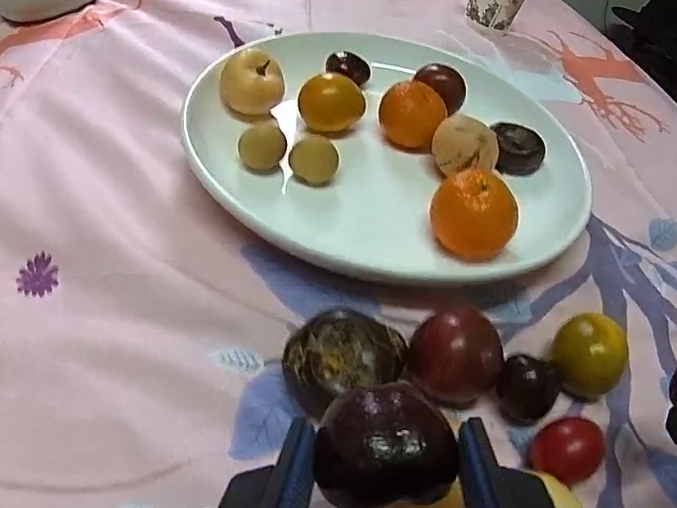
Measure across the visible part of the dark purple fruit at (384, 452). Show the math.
Actual span ≈ 2.9 cm
Opposite edges: (376, 385), (391, 504)
Apparent span = √((391 − 376)² + (504 − 385)²) = 120 px
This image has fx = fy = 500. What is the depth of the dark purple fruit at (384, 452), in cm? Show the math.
Distance from the camera = focal length × actual span / apparent span = 500 × 2.9 / 120 = 12.1 cm
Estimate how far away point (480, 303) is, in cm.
25.3
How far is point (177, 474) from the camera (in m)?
0.169
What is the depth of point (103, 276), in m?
0.214
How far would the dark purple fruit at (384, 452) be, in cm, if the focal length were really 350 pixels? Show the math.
Distance from the camera = focal length × actual span / apparent span = 350 × 2.9 / 120 = 8.5 cm
